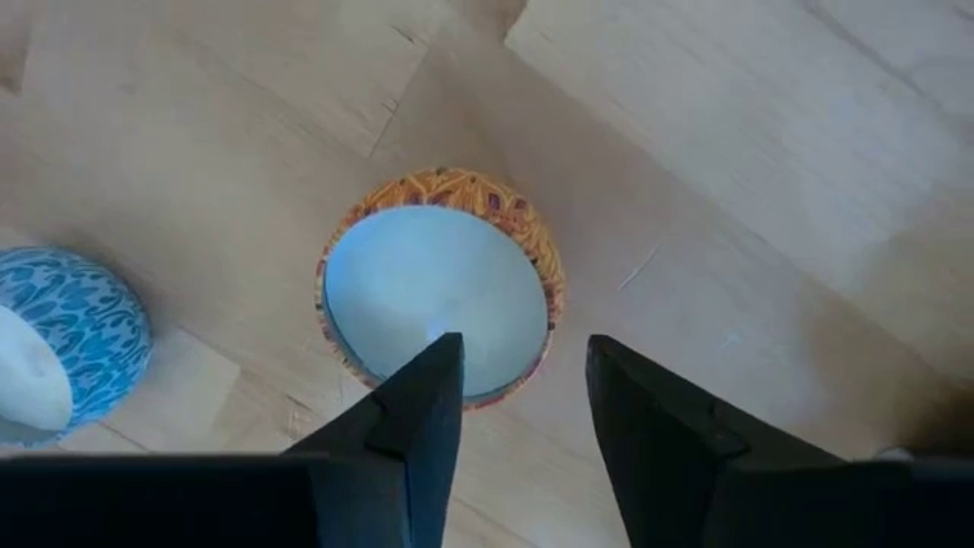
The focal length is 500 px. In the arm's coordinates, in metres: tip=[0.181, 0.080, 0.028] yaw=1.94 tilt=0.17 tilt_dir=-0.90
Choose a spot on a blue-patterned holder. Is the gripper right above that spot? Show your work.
Blue-patterned holder: pixel (61, 343)
Going straight down, the gripper lands at: (535, 333)
Offset right in the picture ≈ -0.136 m
Offset up in the picture ≈ -0.015 m
Picture right, in the arm's axes = (cos(yaw), sin(yaw)) = (cos(1.94), sin(1.94)) = (-0.361, 0.933)
Picture up, in the arm's axes = (-sin(yaw), cos(yaw)) = (-0.933, -0.361)
Move = offset right × picture right + offset up × picture up = -0.136 × (-0.361, 0.933) + (-0.015) × (-0.933, -0.361) = (0.063, -0.121) m
New position = tip + move = (0.181, 0.080) + (0.063, -0.121) = (0.244, -0.041) m
Distance to move = √(0.063² + (-0.121)²) = 0.136 m
Lined up (within 0.02 m)? 0.136 ≥ 0.02, so no
